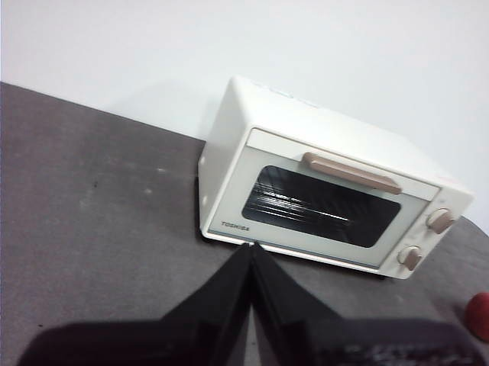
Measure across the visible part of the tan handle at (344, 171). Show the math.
Actual size ≈ 13.3 cm
Opposite edges: (303, 158), (401, 189)
Size in pixels = √((401 − 303)² + (189 − 158)²) = 103 px
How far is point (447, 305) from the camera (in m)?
0.62
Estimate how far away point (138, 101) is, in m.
0.72
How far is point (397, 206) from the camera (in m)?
0.49
